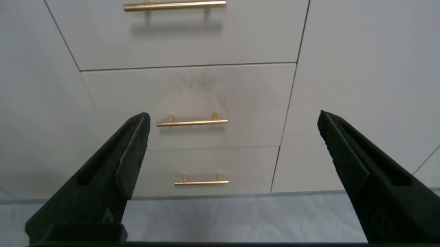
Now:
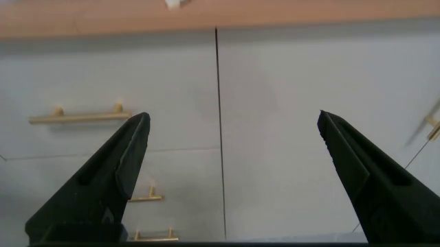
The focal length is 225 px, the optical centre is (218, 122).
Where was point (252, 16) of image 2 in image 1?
out of view
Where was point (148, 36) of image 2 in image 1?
out of view
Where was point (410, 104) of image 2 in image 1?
out of view
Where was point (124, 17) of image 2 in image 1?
out of view
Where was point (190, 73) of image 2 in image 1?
out of view
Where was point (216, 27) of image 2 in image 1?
out of view
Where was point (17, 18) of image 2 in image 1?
out of view
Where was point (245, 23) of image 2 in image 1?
out of view
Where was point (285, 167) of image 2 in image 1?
[345, 106]
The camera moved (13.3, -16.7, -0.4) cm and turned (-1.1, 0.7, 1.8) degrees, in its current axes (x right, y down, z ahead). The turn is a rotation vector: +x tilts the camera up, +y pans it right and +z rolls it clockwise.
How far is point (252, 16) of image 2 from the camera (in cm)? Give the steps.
In image 1: out of view, so can't triangulate
Estimated depth ≈ 27.1 cm
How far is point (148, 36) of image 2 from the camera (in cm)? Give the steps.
In image 1: out of view, so can't triangulate
Estimated depth ≈ 28.6 cm
